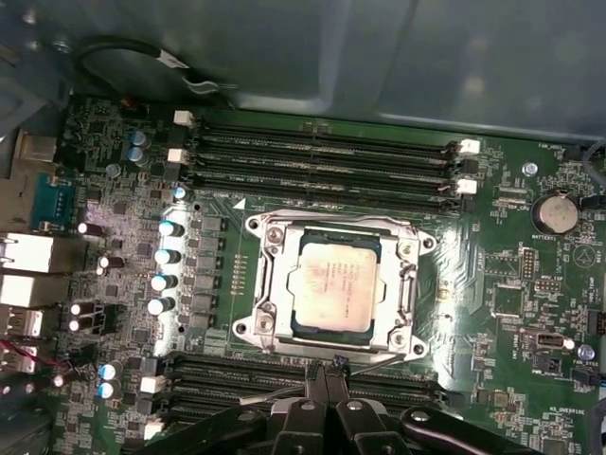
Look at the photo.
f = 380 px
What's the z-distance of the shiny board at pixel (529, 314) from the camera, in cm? 20.0 cm
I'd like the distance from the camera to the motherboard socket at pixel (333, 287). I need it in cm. 19.5 cm
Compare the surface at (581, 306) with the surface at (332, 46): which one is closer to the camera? The surface at (332, 46)
